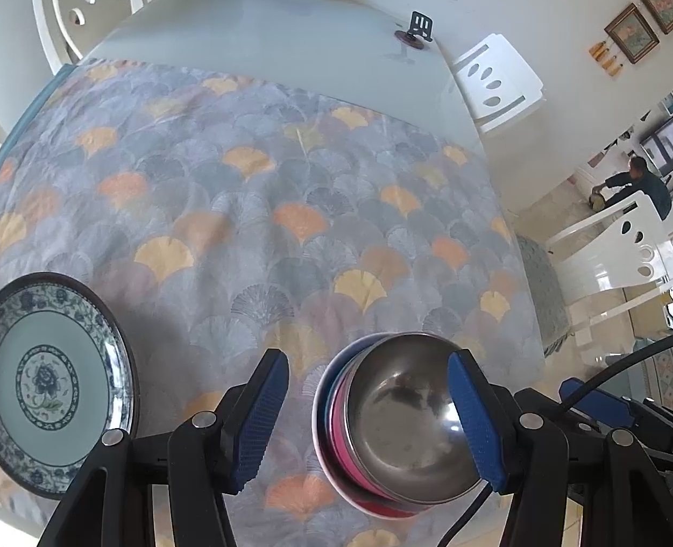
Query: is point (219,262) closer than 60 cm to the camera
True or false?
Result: True.
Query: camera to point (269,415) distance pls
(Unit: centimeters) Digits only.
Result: 10.3
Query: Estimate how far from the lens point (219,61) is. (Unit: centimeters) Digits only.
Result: 41.3
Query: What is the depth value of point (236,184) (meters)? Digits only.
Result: 0.330
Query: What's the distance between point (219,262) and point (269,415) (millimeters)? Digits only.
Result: 212
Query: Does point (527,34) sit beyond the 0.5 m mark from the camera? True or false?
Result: True.
